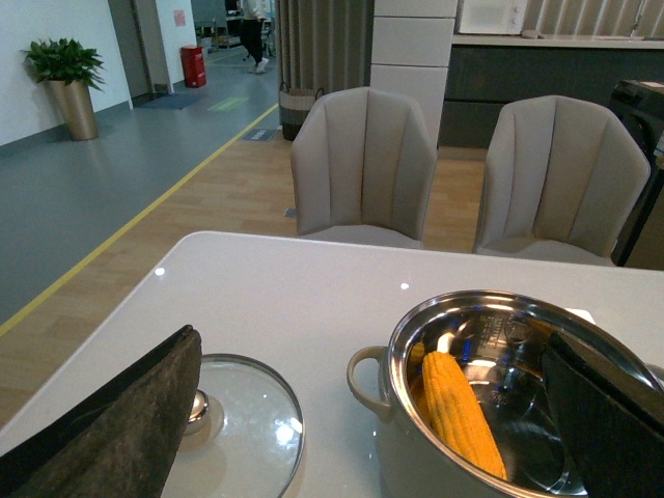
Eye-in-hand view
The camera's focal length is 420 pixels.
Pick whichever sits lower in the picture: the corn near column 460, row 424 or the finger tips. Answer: the corn near column 460, row 424
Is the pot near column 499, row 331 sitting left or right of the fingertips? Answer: right
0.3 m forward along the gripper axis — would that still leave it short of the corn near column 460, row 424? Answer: nope
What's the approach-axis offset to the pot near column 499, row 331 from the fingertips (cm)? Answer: 27.1 cm
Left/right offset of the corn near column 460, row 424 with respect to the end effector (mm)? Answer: 101 mm right
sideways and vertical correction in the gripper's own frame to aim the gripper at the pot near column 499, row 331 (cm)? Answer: 17.5 cm right, 22.7 cm down
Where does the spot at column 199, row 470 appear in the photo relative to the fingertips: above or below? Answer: below
